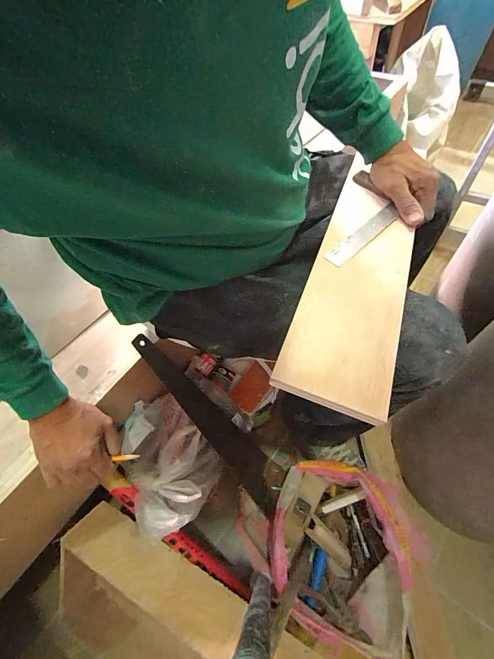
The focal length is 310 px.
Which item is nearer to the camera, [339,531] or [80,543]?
[80,543]

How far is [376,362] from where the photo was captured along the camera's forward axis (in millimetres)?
330

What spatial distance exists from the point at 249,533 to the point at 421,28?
6.369 ft

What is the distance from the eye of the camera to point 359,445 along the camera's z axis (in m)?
0.808

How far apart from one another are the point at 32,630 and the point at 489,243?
1.246 metres

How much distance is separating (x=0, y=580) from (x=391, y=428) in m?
0.857

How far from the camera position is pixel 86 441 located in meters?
0.433

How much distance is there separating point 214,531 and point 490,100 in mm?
2269

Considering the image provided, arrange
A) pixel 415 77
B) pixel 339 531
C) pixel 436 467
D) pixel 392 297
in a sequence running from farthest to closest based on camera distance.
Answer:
pixel 415 77, pixel 339 531, pixel 436 467, pixel 392 297

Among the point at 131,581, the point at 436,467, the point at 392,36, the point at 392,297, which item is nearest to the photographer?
the point at 392,297

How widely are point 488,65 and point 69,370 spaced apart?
2319 mm

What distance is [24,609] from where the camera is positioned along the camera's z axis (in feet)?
2.202

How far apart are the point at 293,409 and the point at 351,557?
329mm

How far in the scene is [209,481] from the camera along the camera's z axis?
0.565 metres

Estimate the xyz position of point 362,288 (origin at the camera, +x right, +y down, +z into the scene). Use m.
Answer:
(0.143, -0.050, 0.382)

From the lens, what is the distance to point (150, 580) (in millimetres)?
511

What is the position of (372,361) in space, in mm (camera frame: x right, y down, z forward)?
(135, 34, 331)

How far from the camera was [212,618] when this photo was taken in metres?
0.478

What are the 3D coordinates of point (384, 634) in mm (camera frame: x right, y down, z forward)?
(229, 506, 510)

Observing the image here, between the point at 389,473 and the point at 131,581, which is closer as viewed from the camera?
the point at 131,581

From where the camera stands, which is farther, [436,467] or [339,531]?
[339,531]

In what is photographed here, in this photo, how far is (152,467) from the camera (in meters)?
0.537

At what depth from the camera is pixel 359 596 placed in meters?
0.576
